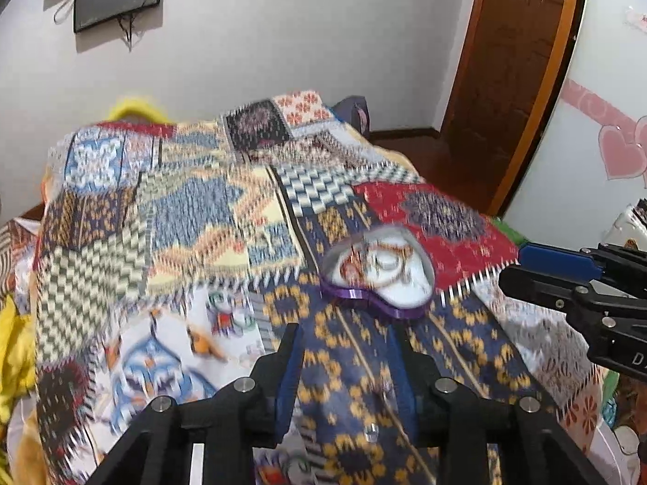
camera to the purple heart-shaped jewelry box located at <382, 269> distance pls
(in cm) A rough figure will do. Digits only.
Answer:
25
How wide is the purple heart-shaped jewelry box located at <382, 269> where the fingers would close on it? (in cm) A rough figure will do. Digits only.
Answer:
10
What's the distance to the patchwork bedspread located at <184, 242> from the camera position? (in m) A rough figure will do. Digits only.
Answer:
0.27
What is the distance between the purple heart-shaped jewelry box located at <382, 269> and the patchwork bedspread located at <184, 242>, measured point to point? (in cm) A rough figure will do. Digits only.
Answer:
21
